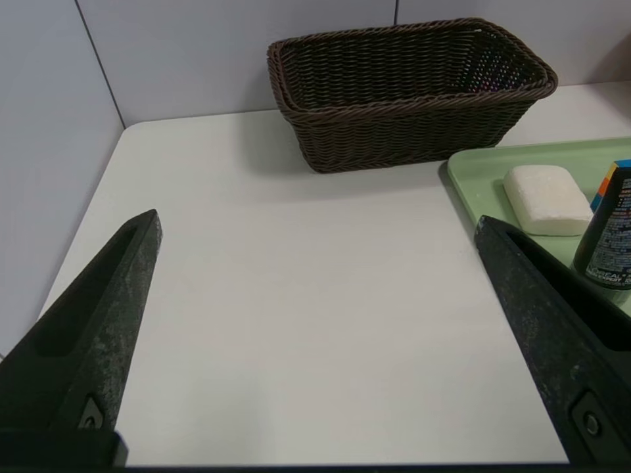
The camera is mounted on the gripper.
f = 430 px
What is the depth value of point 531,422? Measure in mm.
299 mm
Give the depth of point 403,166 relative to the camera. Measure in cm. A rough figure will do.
52 cm
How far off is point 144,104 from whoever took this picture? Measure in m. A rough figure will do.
0.61 m
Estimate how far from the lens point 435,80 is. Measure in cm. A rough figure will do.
60 cm
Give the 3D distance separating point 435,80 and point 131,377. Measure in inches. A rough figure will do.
21 in
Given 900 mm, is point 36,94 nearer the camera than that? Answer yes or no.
yes
